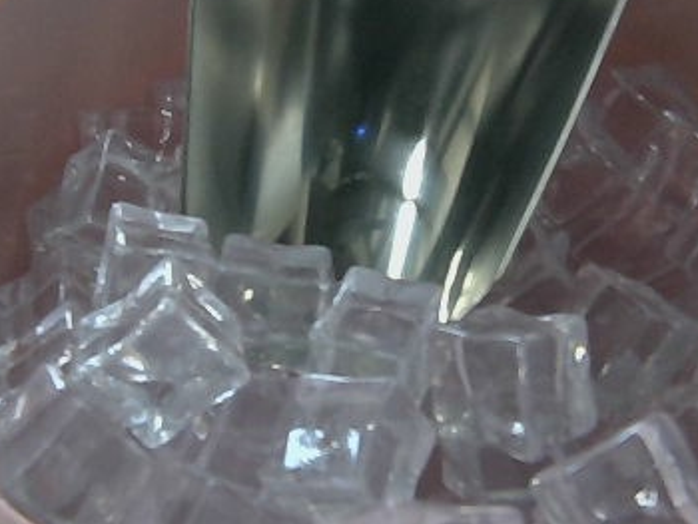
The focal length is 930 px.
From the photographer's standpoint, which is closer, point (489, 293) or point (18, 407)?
point (18, 407)

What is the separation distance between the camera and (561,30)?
185 millimetres

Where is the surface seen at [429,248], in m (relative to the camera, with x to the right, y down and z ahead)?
(0.016, -0.003, 0.191)

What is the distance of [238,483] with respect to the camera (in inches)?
6.13

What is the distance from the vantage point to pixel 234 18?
197 mm

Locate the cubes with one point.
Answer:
(377, 327)

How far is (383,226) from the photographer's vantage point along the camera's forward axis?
19.3cm

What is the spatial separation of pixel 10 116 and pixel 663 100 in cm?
15.1

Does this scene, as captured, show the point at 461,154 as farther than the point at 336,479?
Yes

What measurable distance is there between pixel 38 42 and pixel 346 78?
0.077m

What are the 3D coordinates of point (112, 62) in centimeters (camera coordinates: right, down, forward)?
(-6.0, -5.0, 23.2)

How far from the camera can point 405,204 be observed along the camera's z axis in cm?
19.3

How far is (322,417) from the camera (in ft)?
0.532

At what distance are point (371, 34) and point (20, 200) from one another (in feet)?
0.302

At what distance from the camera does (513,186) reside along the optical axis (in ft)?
0.620

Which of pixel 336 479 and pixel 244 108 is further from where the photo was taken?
pixel 244 108

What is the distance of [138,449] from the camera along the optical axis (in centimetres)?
15.8
